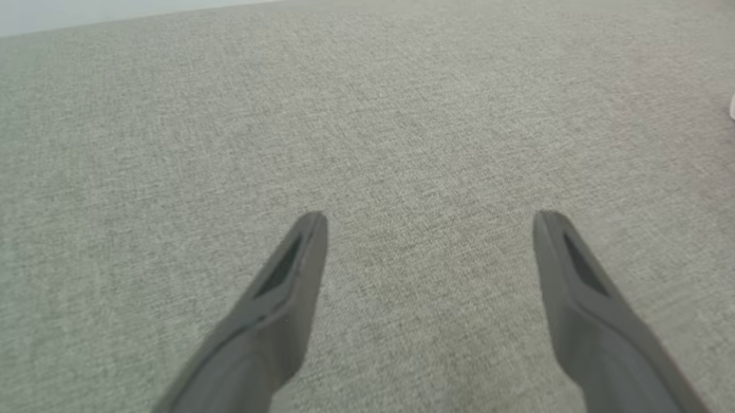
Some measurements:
Taking depth into account, point (602, 339) and point (389, 218) are 11.1 cm apart.
Taking depth into account, point (444, 381) and point (151, 321) are 8.5 cm apart.
Taking depth into account, point (21, 326) and point (67, 259) are 2.5 cm apart.
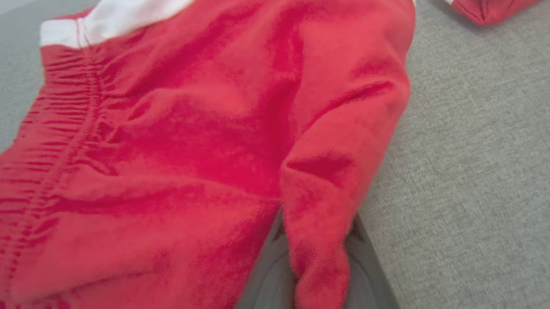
Taking depth into account, point (461, 254) and point (475, 207) are 2.0 cm apart.
Taking depth into account, point (6, 68) and point (402, 287) are 30.8 cm apart.
Taking depth into account, point (174, 61) and point (537, 184) are 15.9 cm apart.
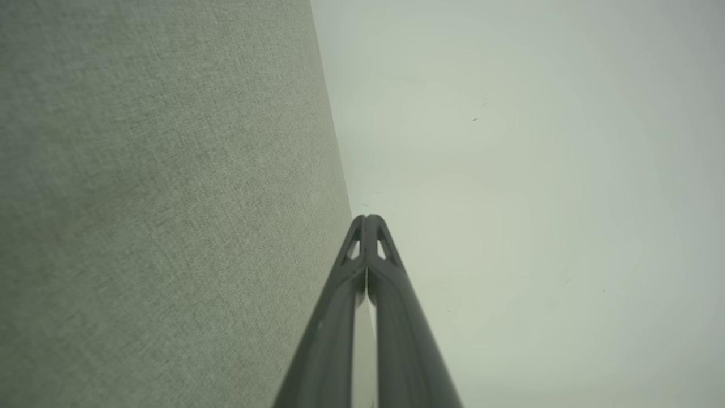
Taking depth into account, point (133, 53) and point (89, 310) are 13.2 cm apart.
Taking depth into account, point (369, 179) and point (70, 170) are 55.5 cm apart.
Taking depth into account, point (491, 139) and point (118, 264) are 63.5 cm apart.
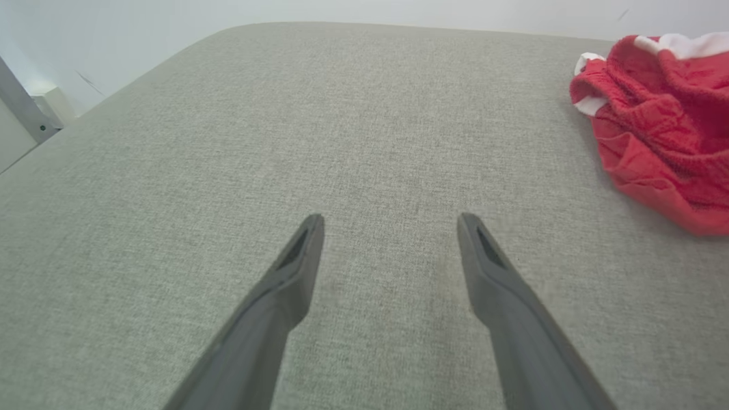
Taking depth into account, point (702, 399) and point (641, 264) are 6.1 cm apart.
Taking depth into account, point (335, 247) and point (636, 54) are 22.0 cm apart.
Taking depth into account, point (344, 210) and point (447, 25) are 51.1 cm apart.
